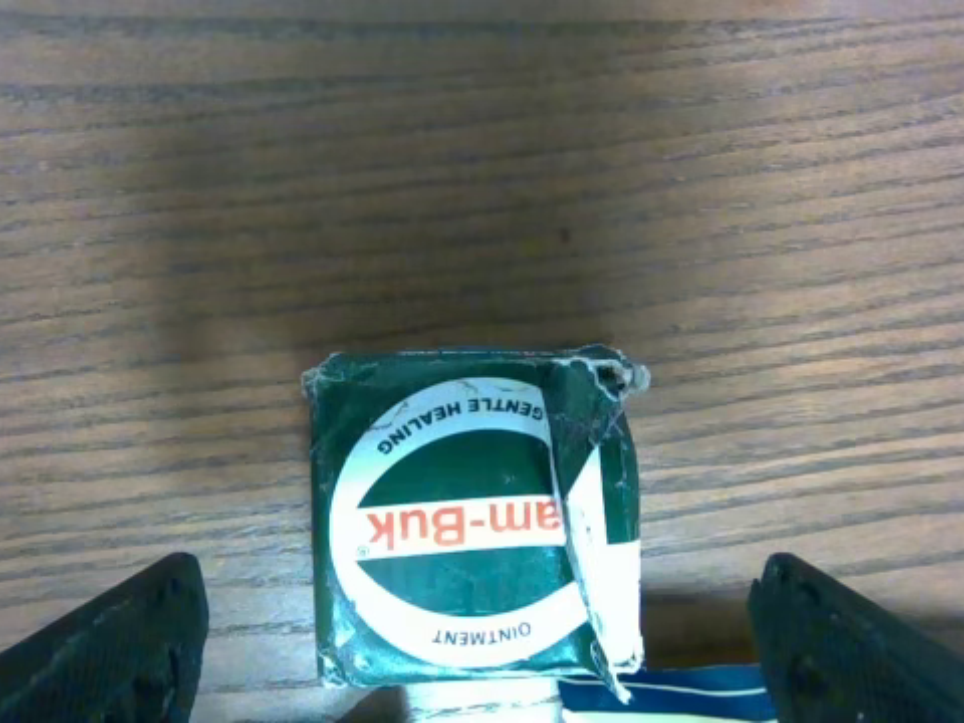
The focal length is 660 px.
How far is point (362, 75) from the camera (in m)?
0.137
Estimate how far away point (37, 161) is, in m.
0.132
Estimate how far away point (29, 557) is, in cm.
13.7
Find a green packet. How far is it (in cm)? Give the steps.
Position in the image: (476, 474)
Edge pixels: (471, 677), (476, 350)
Apparent span = sqrt((476 - 471)**2 + (677 - 350)**2) = 327 px
Real span ~ 6.1 cm
Depth = focal length * real span / apparent span = 660 * 6.1 / 327 = 12.3 cm
